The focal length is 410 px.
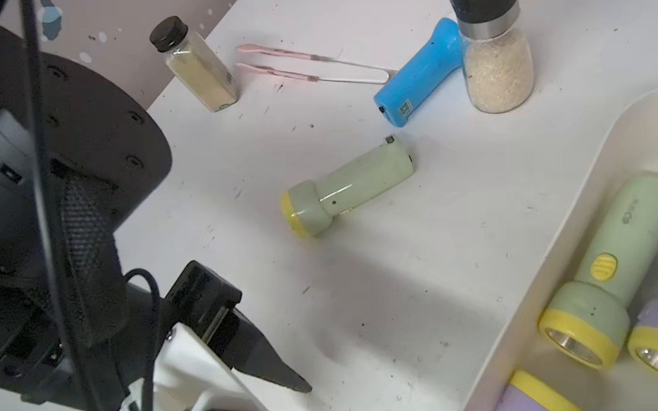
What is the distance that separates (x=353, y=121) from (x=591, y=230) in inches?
10.91

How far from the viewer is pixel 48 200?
15.2cm

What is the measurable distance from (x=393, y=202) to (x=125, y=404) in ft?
0.800

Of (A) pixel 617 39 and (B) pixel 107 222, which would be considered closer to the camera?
(B) pixel 107 222

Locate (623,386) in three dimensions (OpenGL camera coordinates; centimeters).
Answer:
(18.0, -10.3, -21.5)

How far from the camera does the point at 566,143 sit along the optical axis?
0.315 meters

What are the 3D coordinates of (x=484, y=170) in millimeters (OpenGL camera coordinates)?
(139, 29, -341)

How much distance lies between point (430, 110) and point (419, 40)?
11.0 centimetres

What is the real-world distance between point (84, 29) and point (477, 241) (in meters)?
0.637

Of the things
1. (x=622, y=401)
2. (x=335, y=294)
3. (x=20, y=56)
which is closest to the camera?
(x=20, y=56)

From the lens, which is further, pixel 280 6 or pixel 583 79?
pixel 280 6

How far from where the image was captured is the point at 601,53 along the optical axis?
34.3 centimetres

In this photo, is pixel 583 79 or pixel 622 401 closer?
pixel 622 401

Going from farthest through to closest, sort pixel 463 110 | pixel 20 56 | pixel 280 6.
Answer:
pixel 280 6 → pixel 463 110 → pixel 20 56

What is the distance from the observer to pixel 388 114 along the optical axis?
0.401 metres

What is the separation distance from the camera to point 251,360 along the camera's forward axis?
232mm

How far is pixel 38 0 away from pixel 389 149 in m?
0.539

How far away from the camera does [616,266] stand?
21.3 cm

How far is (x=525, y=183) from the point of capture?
1.037 feet

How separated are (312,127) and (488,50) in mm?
223

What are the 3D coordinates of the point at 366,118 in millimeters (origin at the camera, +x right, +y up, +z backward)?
(45, 88, -446)

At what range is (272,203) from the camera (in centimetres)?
44.8

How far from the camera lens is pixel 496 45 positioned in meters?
0.314
